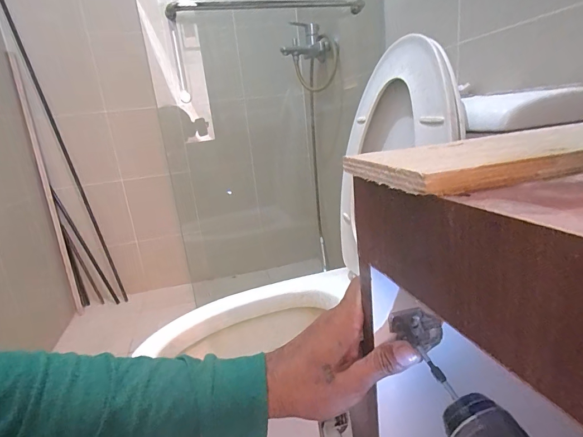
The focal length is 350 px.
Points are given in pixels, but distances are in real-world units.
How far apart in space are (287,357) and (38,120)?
5.266 feet

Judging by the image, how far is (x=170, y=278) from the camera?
1.816 metres

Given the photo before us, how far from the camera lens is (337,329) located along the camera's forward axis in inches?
12.12

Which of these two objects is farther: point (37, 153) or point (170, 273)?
point (170, 273)

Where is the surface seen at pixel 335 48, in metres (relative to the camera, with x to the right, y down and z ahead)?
(0.154, -0.591, 1.230)

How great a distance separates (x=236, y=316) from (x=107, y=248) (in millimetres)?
1189

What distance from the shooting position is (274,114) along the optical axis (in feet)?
5.314

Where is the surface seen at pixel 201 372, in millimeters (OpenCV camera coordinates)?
(-76, 130, 299)

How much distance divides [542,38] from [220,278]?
1.632m

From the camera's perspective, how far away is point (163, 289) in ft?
5.961

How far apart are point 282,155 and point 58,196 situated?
1.002 m

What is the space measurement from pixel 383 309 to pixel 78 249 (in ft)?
5.546

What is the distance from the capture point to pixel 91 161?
156.6cm

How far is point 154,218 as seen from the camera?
169.3cm

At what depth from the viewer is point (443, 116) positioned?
1.487ft

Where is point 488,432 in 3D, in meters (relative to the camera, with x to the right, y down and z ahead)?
(0.113, 0.123, 0.203)

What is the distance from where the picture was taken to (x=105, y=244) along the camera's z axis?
65.10 inches

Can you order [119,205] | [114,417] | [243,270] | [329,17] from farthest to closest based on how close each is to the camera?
[243,270], [119,205], [329,17], [114,417]

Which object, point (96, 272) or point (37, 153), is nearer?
point (37, 153)

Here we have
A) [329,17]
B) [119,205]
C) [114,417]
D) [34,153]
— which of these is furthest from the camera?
[119,205]

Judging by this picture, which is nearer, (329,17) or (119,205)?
(329,17)

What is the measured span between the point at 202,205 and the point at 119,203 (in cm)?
37.5

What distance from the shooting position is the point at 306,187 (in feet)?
5.460
